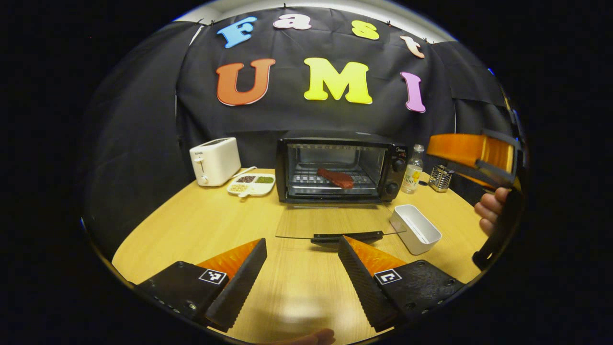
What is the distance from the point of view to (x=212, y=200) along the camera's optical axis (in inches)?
15.79

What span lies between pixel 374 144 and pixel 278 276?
0.362 m

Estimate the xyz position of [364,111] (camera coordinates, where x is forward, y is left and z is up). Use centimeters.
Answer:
(60.8, -27.4, 33.0)

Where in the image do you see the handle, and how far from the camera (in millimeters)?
(364, 235), 241 millimeters

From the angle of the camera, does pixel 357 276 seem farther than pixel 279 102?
No

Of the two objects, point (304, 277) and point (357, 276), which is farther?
point (304, 277)

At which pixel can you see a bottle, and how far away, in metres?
(412,170), 0.403 metres

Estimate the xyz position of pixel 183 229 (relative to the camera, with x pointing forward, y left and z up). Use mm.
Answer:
(266, 299, -154)

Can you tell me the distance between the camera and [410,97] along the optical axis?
1.784ft

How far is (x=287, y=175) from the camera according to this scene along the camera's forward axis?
0.371 m

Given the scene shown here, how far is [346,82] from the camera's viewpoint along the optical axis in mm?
567

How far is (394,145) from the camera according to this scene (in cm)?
31.6

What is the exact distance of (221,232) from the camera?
0.286 m

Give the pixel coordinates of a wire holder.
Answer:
[439,178]

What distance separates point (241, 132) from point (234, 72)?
1.187 ft

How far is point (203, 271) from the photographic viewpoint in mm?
60

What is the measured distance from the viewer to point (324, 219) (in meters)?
0.346

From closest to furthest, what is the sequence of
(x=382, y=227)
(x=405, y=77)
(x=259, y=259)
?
1. (x=259, y=259)
2. (x=382, y=227)
3. (x=405, y=77)

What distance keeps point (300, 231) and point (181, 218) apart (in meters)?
0.325

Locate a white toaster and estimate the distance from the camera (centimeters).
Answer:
(214, 160), 44.1 centimeters

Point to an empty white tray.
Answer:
[415, 229]

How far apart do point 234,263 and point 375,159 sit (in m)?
0.417

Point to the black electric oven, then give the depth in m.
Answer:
(335, 165), 0.573 m
